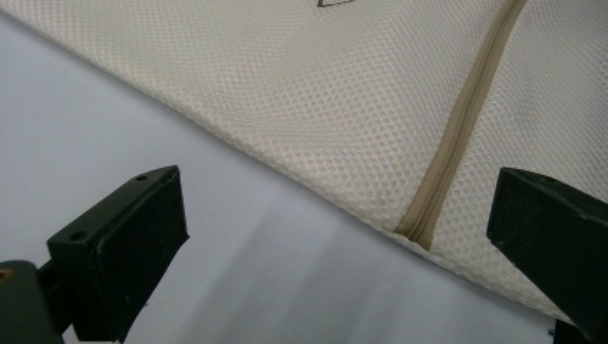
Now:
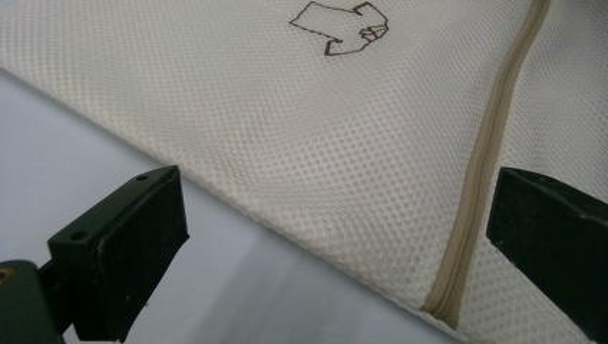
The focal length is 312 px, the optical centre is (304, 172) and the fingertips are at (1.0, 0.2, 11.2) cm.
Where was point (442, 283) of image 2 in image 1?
[417, 205]
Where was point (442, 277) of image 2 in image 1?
[418, 200]
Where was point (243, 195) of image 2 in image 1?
[237, 130]
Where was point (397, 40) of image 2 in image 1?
out of view
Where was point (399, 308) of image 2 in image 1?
[375, 232]
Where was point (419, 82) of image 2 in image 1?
[409, 29]
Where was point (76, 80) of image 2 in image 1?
[76, 24]
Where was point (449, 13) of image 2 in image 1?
out of view
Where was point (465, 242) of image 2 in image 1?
[446, 174]
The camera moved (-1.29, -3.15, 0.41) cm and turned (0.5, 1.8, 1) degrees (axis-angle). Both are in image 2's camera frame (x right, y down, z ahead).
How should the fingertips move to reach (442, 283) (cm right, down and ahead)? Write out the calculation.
Match in image 1: (417, 205)
Lens distortion: small
Without the rotation = (417, 205) rotated by (-0.5, -1.8, -1) degrees = (407, 206)
Parallax in y = 206 - 283 = -77 px
Pixels from centre = 206 - 172 = 34 px
Depth = (focal length × move down - pixels from centre × move ahead) / parallax = (312 × (-3.15) - 34 × 0.41) / (-77) = (-982.8 - 13.94) / (-77) = -996.74 / (-77) = 12.9 cm
Right of the camera = (x - centre x) × depth / focal length = (442 - 304) × 12.9 / 312 = 5.7 cm
Down from the camera = (y - centre y) × depth / focal length = (283 - 172) × 12.9 / 312 = 4.6 cm
From the fingertips = (right, down, depth) - fingertips = (5.7, 4.6, 12.9) - (1.0, 0.2, 11.2) = (4.7, 4.4, 1.7) cm
Between the fingers? no
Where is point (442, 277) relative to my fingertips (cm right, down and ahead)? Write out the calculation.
Match in image 1: (418, 200)
Lens distortion: small
Without the rotation = (418, 200) rotated by (-0.5, -1.8, -1) degrees = (408, 201)
Parallax in y = 201 - 277 = -76 px
Pixels from centre = 201 - 172 = 29 px
Depth = (focal length × move down - pixels from centre × move ahead) / parallax = (312 × (-3.15) - 29 × 0.41) / (-76) = (-982.8 - 11.89) / (-76) = -994.69 / (-76) = 13.1 cm
Right of the camera = (x - centre x) × depth / focal length = (442 - 304) × 13.1 / 312 = 5.8 cm
Down from the camera = (y - centre y) × depth / focal length = (277 - 172) × 13.1 / 312 = 4.4 cm
From the fingertips = (right, down, depth) - fingertips = (5.8, 4.4, 13.1) - (1.0, 0.2, 11.2) = (4.8, 4.2, 1.9) cm
Between the fingers? no
